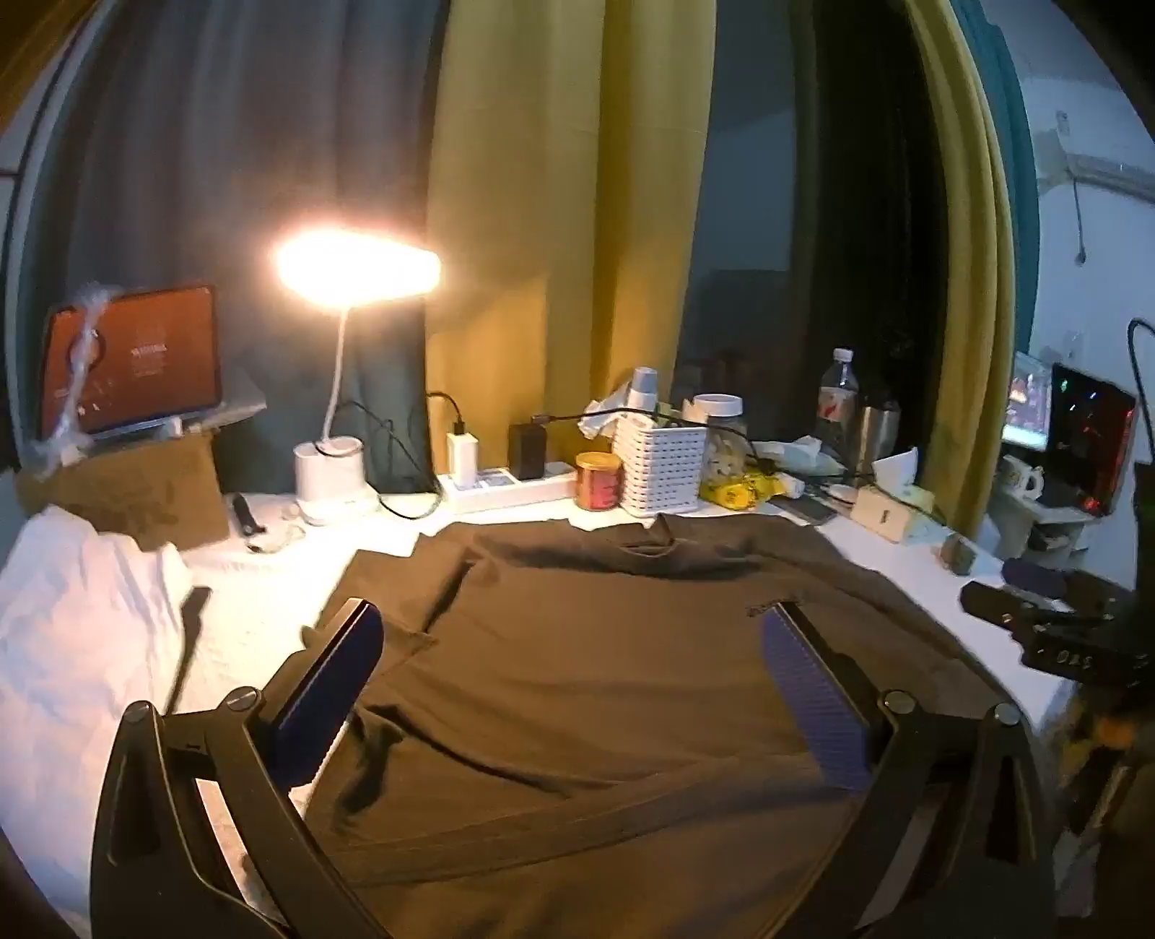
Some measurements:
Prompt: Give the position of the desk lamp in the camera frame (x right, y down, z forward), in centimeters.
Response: (-20.2, -18.0, 31.1)

